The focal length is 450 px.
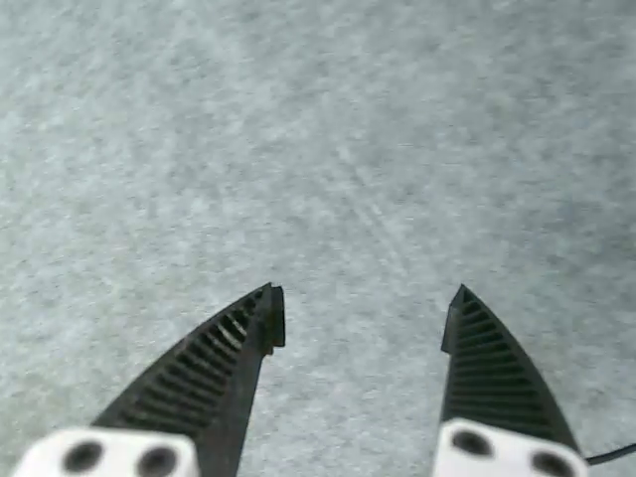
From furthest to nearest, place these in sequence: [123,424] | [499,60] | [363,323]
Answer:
1. [363,323]
2. [499,60]
3. [123,424]

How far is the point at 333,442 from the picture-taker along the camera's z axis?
0.297m

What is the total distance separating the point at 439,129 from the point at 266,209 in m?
0.105

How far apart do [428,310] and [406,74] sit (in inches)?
5.14

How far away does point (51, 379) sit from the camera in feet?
1.050

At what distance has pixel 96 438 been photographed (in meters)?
0.075

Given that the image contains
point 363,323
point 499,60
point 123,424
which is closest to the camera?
point 123,424

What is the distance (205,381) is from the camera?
3.68 inches

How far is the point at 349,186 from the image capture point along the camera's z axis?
0.826 feet

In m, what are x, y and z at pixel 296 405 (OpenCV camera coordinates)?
(-0.010, 0.113, 0.296)

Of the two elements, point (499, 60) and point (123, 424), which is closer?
point (123, 424)

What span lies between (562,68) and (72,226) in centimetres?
29.7

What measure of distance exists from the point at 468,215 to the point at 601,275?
74 millimetres

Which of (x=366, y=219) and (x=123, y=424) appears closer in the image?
(x=123, y=424)

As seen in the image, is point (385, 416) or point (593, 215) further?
point (385, 416)

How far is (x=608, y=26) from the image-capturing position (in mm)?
208

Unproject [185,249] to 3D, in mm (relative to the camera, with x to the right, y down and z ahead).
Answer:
(-77, 10, 275)

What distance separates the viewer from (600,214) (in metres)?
0.228

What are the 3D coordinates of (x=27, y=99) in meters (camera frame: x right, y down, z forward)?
(-0.177, -0.083, 0.281)

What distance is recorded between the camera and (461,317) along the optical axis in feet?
0.377

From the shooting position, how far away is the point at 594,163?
22.4cm

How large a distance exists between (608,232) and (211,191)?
0.213 metres

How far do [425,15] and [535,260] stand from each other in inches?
5.43
